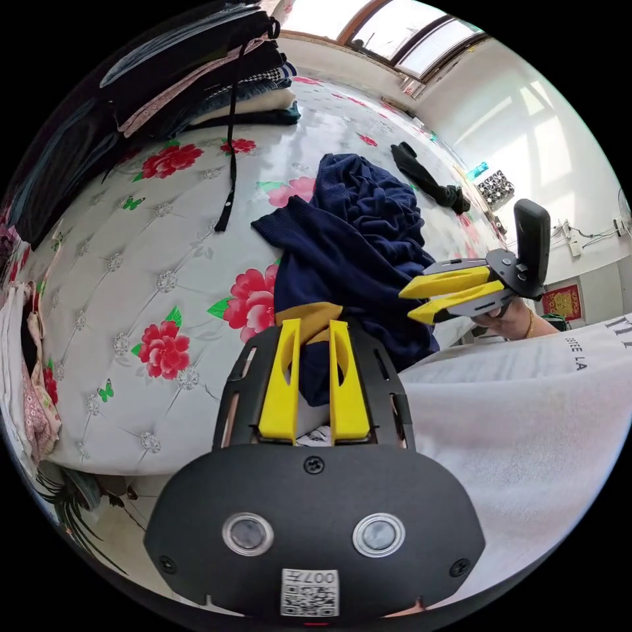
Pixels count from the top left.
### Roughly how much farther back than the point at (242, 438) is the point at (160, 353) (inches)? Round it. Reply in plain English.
Roughly 7 inches.

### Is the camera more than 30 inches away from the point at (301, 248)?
Nope.

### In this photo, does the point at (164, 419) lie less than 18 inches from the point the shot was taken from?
Yep.

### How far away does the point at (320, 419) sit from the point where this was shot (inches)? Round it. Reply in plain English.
Approximately 13 inches.

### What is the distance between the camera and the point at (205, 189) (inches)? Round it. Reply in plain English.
It's about 12 inches away.

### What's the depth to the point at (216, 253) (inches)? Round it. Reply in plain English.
Maybe 12 inches.

